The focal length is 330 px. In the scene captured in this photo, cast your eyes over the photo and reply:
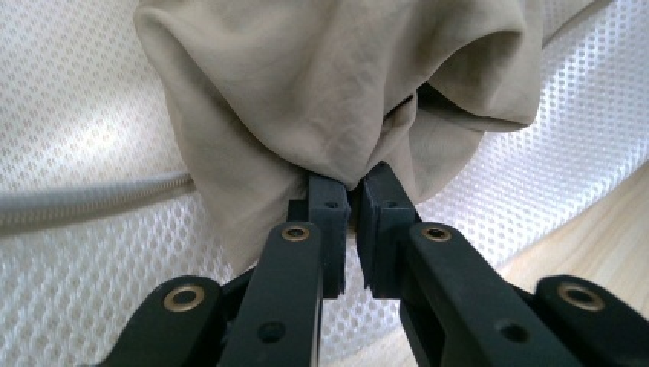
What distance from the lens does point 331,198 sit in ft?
0.285

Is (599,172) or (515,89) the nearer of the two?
(515,89)

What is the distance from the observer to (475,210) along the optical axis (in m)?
0.137

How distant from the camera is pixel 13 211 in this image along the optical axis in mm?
101

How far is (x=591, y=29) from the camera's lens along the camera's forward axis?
0.157m

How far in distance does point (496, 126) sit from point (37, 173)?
0.505 feet

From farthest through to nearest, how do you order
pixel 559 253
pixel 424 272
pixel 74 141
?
pixel 559 253 → pixel 74 141 → pixel 424 272

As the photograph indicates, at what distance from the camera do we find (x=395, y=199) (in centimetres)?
8.3

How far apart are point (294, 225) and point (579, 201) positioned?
0.140 metres

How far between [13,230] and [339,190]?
0.325 ft

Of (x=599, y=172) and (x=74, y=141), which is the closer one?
(x=74, y=141)

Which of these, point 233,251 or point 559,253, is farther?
point 559,253

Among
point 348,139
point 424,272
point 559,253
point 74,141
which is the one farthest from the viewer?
point 559,253

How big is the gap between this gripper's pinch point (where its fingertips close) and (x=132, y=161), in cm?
7.7

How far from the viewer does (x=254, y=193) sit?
0.099m

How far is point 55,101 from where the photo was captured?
0.115 m

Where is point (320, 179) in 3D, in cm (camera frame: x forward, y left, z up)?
(9.6, 0.1, 0.1)

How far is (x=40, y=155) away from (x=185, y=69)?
2.36 inches

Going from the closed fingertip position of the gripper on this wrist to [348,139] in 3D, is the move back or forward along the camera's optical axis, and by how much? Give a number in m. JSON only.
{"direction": "back", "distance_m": 0.020}

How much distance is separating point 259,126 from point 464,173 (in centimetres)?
9.3

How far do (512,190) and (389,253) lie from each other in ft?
0.309

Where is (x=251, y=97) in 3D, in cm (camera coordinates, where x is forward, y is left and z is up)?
(9.1, 2.0, 2.4)

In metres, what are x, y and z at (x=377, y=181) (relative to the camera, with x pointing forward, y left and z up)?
(0.093, -0.015, 0.001)

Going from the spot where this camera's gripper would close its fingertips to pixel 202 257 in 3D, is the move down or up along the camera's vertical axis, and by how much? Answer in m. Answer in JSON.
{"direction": "down", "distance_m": 0.020}

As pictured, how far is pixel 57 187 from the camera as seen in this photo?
0.106 m

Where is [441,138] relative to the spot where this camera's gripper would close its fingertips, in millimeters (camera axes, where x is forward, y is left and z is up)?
(7, -32, 18)

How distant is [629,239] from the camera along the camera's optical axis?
6.28 inches
